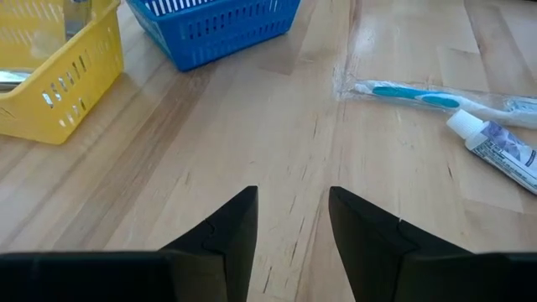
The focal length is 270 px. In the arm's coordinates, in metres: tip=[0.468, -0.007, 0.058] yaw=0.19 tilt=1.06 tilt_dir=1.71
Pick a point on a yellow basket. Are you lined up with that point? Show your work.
Yellow basket: at (45, 107)
Where the gripper would land if lowered vertically: (280, 254)
Gap right in the picture: about -0.146 m
Gap up in the picture: about 0.072 m
Picture right, in the arm's axes = (cos(yaw), sin(yaw)) = (cos(0.19), sin(0.19)) = (0.982, 0.189)
Picture up, in the arm's axes = (-sin(yaw), cos(yaw)) = (-0.189, 0.982)
Move = gap right * picture right + gap up * picture up = -0.146 * (0.982, 0.189) + 0.072 * (-0.189, 0.982) = (-0.157, 0.043) m
Goal = tip + move = (0.468, -0.007) + (-0.157, 0.043) = (0.311, 0.036) m
Length of the move = sqrt((-0.157)^2 + 0.043^2) = 0.163 m
Lined up (within 0.02 m)? 0.163 >= 0.02, so no
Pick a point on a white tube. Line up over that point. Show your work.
White tube: at (492, 143)
Where the gripper would land if lowered vertically: (280, 254)
Gap right in the picture: about 0.151 m
Gap up in the picture: about 0.073 m
Picture right, in the arm's axes = (cos(yaw), sin(yaw)) = (cos(0.19), sin(0.19)) = (0.982, 0.189)
Picture up, in the arm's axes = (-sin(yaw), cos(yaw)) = (-0.189, 0.982)
Move = gap right * picture right + gap up * picture up = 0.151 * (0.982, 0.189) + 0.073 * (-0.189, 0.982) = (0.134, 0.100) m
Goal = tip + move = (0.468, -0.007) + (0.134, 0.100) = (0.602, 0.093) m
Length of the move = sqrt(0.134^2 + 0.100^2) = 0.167 m
Lined up before the move (within 0.02 m)? 0.167 >= 0.02, so no
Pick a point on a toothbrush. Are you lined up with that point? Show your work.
Toothbrush: at (521, 117)
Where the gripper would land if lowered vertically: (280, 254)
Gap right in the picture: about 0.203 m
Gap up in the picture: about 0.111 m
Picture right, in the arm's axes = (cos(yaw), sin(yaw)) = (cos(0.19), sin(0.19)) = (0.982, 0.189)
Picture up, in the arm's axes = (-sin(yaw), cos(yaw)) = (-0.189, 0.982)
Move = gap right * picture right + gap up * picture up = 0.203 * (0.982, 0.189) + 0.111 * (-0.189, 0.982) = (0.178, 0.147) m
Goal = tip + move = (0.468, -0.007) + (0.178, 0.147) = (0.646, 0.140) m
Length of the move = sqrt(0.178^2 + 0.147^2) = 0.231 m
Lined up (within 0.02 m)? 0.231 >= 0.02, so no
